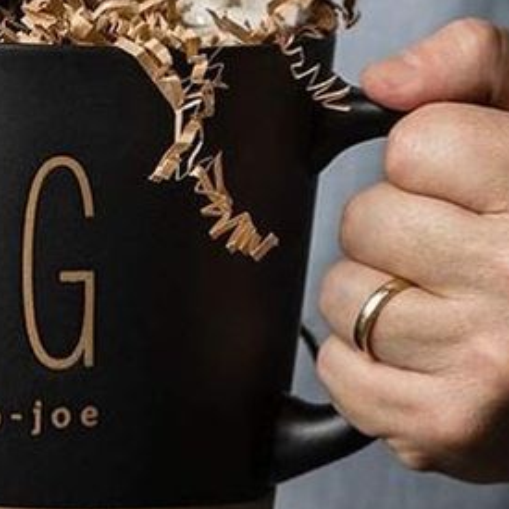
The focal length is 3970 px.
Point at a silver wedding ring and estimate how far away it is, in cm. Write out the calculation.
Pixel: (374, 313)
Endpoints: (358, 347), (395, 278)
Apparent size = sqrt((395 - 358)^2 + (347 - 278)^2) = 78 px
True size ≈ 2.0 cm
Depth = focal length * true size / apparent size = 3970 * 2.0 / 78 = 101.8 cm
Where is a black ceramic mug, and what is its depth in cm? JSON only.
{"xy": [10, 326], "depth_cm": 96.5}
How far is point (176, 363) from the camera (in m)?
0.98
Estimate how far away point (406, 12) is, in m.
1.29
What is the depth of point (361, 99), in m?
0.99
